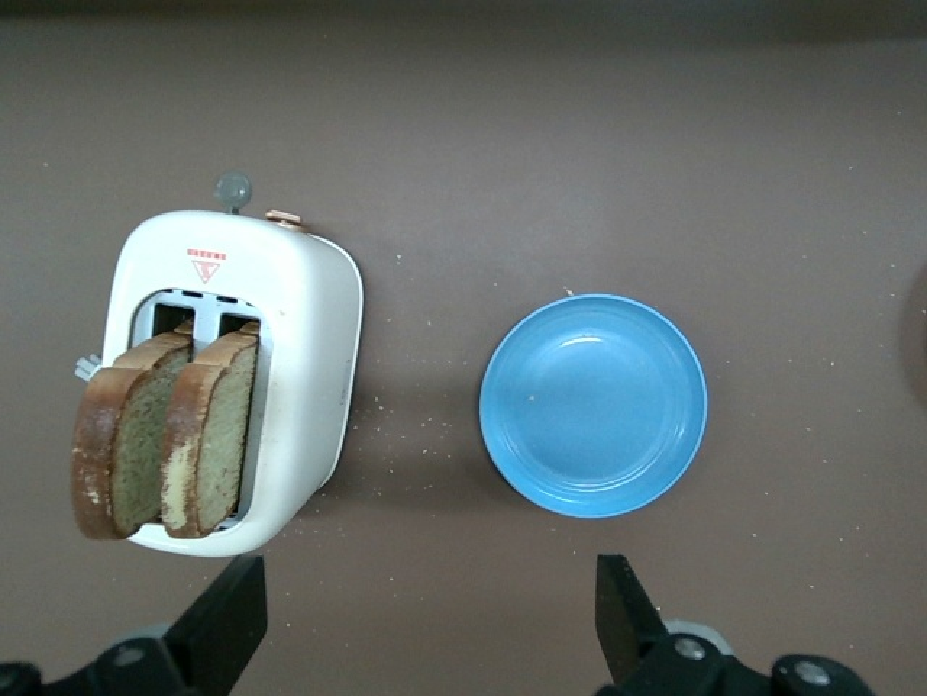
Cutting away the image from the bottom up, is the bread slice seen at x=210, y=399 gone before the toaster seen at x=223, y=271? Yes
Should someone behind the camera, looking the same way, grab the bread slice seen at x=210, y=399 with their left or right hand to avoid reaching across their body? Left
